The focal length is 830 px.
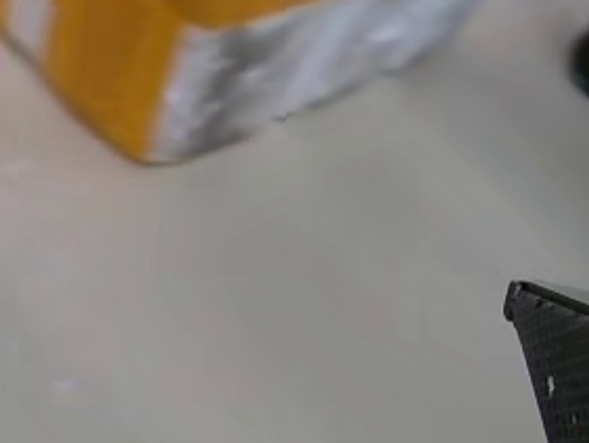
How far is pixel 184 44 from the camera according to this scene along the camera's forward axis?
0.925 feet

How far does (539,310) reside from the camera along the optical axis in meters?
0.104

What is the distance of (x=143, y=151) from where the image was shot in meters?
0.328

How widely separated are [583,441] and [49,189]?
0.820 ft

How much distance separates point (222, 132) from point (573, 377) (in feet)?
0.865

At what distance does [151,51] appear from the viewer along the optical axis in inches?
11.43

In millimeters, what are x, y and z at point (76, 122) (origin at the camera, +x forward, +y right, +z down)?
(335, -90, -41)

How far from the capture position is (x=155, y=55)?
0.953ft

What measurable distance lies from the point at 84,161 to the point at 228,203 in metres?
0.061

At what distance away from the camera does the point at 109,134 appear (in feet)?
1.084

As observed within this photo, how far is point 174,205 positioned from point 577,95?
0.895ft

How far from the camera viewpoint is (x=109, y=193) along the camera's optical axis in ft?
1.041

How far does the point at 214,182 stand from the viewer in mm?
343

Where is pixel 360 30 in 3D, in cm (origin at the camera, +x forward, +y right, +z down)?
(36.8, 2.7, -8.2)

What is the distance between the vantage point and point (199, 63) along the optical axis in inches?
11.53

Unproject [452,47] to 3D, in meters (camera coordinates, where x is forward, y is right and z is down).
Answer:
(0.479, 0.085, -0.096)
